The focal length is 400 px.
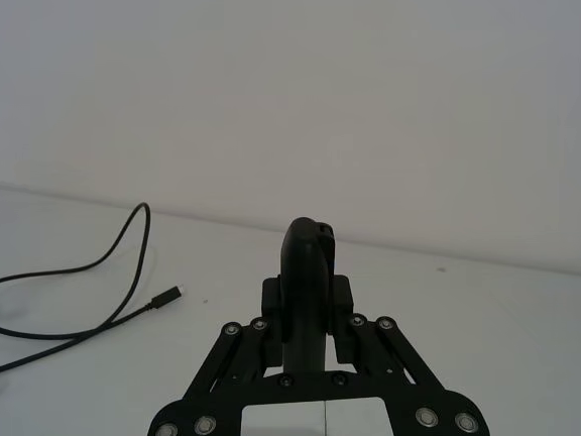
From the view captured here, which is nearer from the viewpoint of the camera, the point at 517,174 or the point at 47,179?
the point at 517,174

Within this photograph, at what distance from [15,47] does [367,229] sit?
1.922 ft

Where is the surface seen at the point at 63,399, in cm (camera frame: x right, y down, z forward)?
(-20.4, 16.3, 35.7)

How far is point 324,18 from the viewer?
0.469 m

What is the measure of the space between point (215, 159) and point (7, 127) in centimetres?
36.4

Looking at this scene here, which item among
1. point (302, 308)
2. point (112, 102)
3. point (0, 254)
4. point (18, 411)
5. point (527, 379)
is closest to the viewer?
point (302, 308)

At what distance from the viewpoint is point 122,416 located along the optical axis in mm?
346

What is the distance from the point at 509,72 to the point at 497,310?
283mm

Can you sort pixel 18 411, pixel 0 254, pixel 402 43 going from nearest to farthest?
pixel 18 411, pixel 402 43, pixel 0 254

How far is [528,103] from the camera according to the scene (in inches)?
18.46

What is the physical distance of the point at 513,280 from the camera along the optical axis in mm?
524

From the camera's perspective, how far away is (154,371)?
38.4 cm

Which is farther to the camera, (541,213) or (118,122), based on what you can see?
(118,122)

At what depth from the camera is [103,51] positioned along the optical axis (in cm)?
54.7

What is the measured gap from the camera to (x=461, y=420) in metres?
0.102

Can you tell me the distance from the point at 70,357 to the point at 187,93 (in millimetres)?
359

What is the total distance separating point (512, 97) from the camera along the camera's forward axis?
46.9cm

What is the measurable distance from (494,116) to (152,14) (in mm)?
456

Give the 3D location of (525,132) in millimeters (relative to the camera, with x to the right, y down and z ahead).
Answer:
(291, -106, 486)

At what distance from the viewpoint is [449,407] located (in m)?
0.106

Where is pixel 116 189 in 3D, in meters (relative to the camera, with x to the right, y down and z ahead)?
(-0.291, -0.048, 0.659)

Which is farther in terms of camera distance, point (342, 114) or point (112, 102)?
point (112, 102)

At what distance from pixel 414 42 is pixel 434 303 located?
0.313 meters
